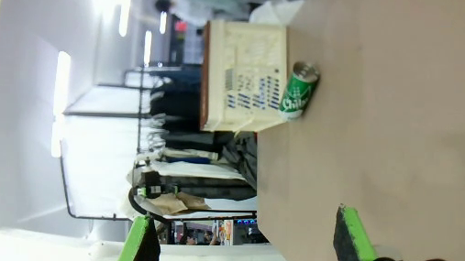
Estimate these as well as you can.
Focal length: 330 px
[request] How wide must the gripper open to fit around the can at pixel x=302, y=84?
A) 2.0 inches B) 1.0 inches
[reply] A) 2.0 inches
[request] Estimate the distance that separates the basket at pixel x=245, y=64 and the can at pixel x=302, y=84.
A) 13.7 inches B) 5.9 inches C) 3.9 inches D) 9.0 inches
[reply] D) 9.0 inches
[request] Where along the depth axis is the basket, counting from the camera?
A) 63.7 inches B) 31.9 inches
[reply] B) 31.9 inches
